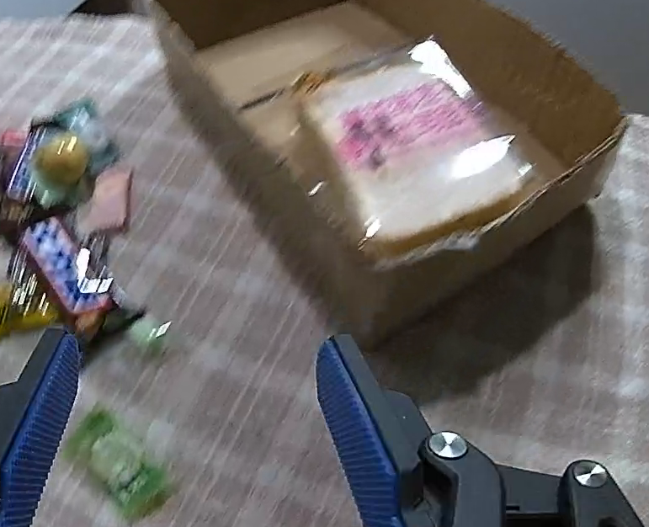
Judging by depth only, is point (441, 11) nearer to the viewer than point (402, 327)? No.
Judging by depth only, is point (519, 114) nearer to the viewer than point (395, 478)? No.
Judging by depth only, is point (201, 98) nearer to the viewer than point (343, 155)? No.
Estimate the camera's range to point (321, 180). Estimated at 24.7 cm.
